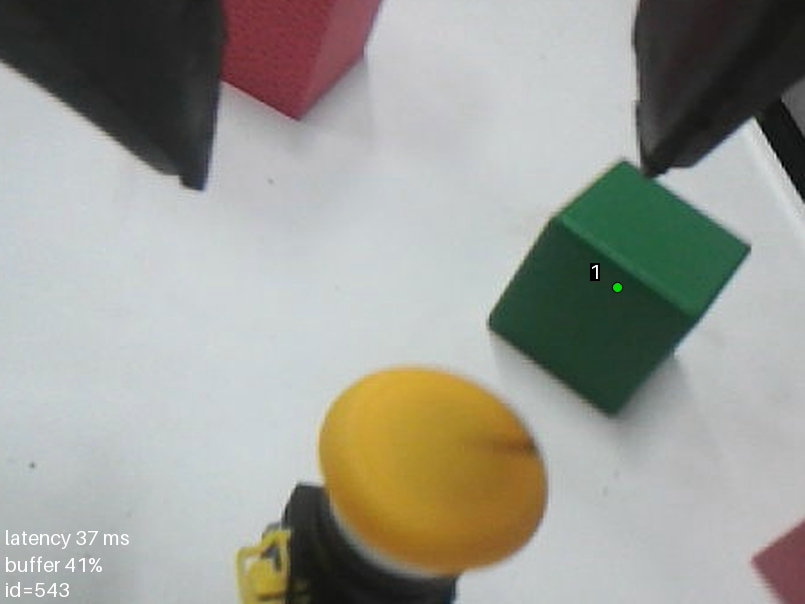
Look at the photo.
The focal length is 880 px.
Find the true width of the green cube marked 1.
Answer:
around 4.6 cm
